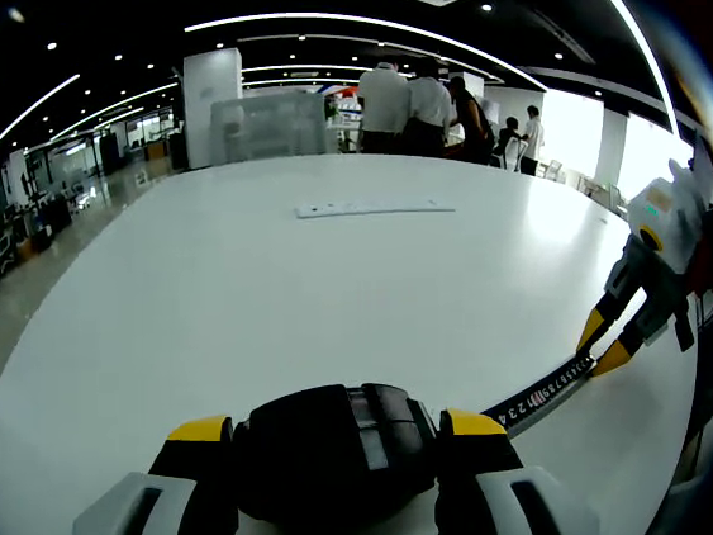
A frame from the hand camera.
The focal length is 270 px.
- Estimate the distance from the camera to the point at (193, 297). Reply in plain English.
- Estimated at 234 millimetres.
- Could you estimate how far the point at (175, 351) is from the camera? Reply in plain English.
- 175 millimetres.
- Measured from the camera, is the point at (284, 321) farther than the point at (480, 250)? (yes/no)
- No
- whether the point at (451, 66) is farther from the viewer than the point at (565, 289)
(yes/no)
- Yes
- Looking at this photo, what's the depth of the point at (542, 282)? Reply in plain English.
- It's about 297 millimetres away.
